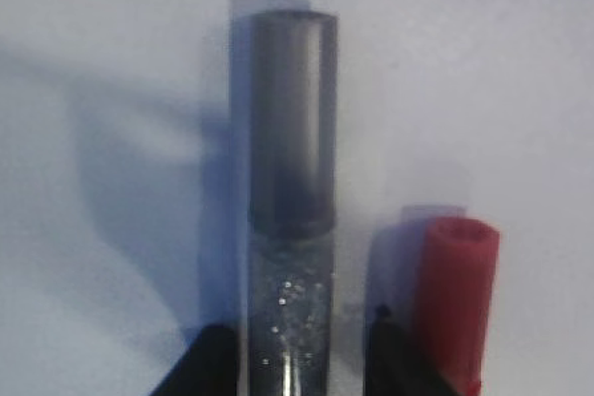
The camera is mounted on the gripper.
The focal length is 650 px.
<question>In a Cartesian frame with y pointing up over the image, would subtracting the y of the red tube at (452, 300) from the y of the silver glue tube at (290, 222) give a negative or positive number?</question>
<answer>Positive</answer>
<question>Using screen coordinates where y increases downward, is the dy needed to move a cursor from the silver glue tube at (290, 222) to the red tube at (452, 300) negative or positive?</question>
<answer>Positive</answer>
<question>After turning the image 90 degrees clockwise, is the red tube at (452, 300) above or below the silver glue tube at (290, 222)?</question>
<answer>Below</answer>
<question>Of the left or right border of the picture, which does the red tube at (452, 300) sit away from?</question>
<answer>Left</answer>
